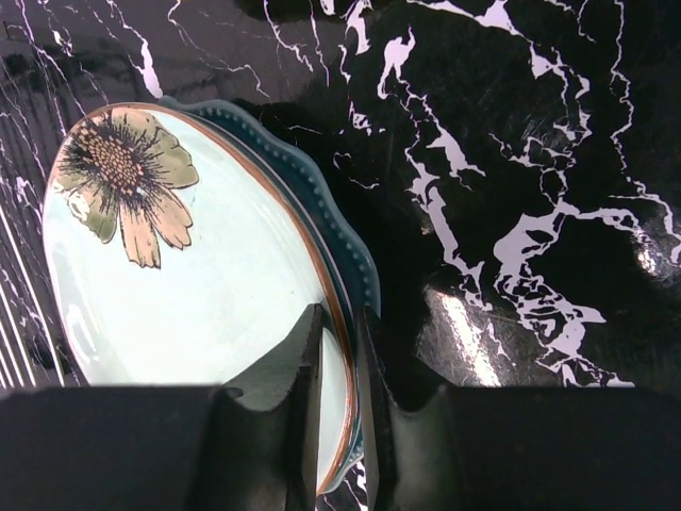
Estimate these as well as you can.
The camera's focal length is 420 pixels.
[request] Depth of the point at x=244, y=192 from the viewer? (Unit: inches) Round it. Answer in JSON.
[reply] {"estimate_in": 6}
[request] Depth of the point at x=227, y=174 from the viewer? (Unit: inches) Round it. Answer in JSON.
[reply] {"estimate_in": 6}
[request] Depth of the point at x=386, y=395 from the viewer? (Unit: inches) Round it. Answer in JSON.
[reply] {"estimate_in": 3}
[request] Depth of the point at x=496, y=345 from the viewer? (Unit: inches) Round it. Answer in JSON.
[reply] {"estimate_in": 6}
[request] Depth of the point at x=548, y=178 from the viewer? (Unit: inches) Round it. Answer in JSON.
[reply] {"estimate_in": 5}
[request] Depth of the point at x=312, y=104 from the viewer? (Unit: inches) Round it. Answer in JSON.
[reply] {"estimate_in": 7}
